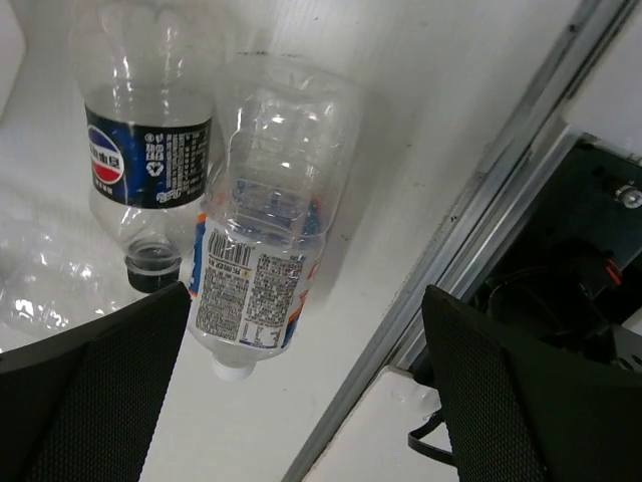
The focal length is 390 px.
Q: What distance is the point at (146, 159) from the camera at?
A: ~0.174 m
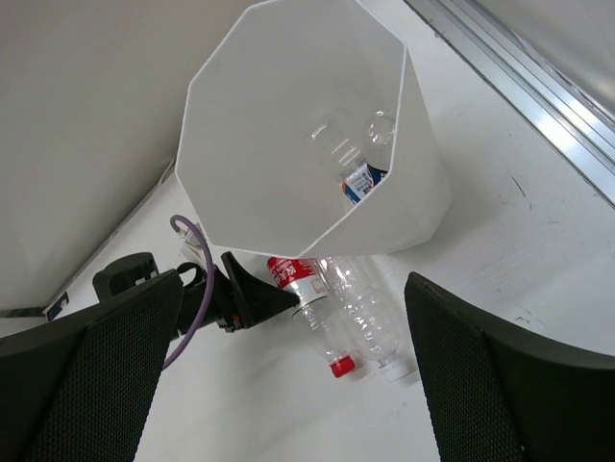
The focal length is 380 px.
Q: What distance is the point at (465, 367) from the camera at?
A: ~0.091 m
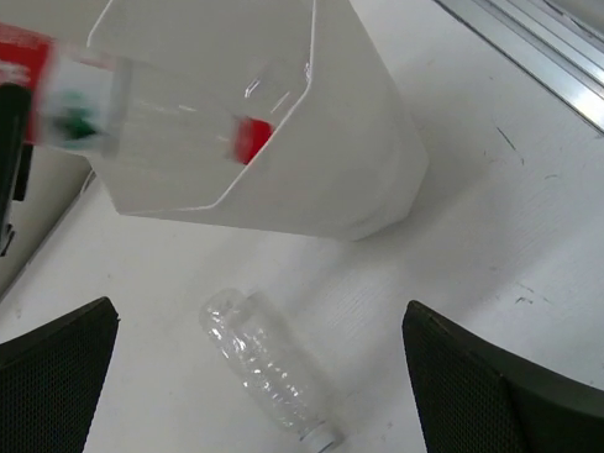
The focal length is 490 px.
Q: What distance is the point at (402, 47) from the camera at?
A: ~0.561 m
